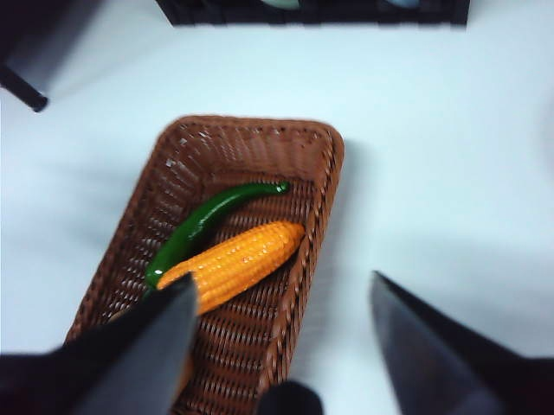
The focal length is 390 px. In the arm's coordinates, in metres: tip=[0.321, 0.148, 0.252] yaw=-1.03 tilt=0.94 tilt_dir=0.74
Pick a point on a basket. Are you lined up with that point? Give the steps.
Basket: pixel (202, 156)
Where the gripper would land if it went straight down: (357, 385)
Error right in the picture ≈ -0.141 m
Error up in the picture ≈ 0.226 m
Picture right, in the arm's axes = (cos(yaw), sin(yaw)) = (cos(-1.03), sin(-1.03)) = (0.515, -0.857)
Picture up, in the arm's axes = (-sin(yaw), cos(yaw)) = (0.857, 0.515)
Move = error right × picture right + error up × picture up = -0.141 × (0.515, -0.857) + 0.226 × (0.857, 0.515) = (0.121, 0.237) m
New position = tip + move = (0.321, 0.148) + (0.121, 0.237) = (0.442, 0.385) m
Length of the move = √(0.121² + 0.237²) = 0.266 m
Lined up (within 0.02 m)? 0.266 ≥ 0.02, so no
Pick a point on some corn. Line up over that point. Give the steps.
Corn: pixel (226, 270)
Where the gripper would land if it went straight down: (357, 385)
Error right in the picture ≈ -0.094 m
Error up in the picture ≈ 0.082 m
Picture right, in the arm's axes = (cos(yaw), sin(yaw)) = (cos(-1.03), sin(-1.03)) = (0.515, -0.857)
Picture up, in the arm's axes = (-sin(yaw), cos(yaw)) = (0.857, 0.515)
Move = error right × picture right + error up × picture up = -0.094 × (0.515, -0.857) + 0.082 × (0.857, 0.515) = (0.022, 0.123) m
New position = tip + move = (0.321, 0.148) + (0.022, 0.123) = (0.343, 0.271) m
Length of the move = √(0.022² + 0.123²) = 0.125 m
Lined up already (within 0.02 m)? 0.125 ≥ 0.02, so no
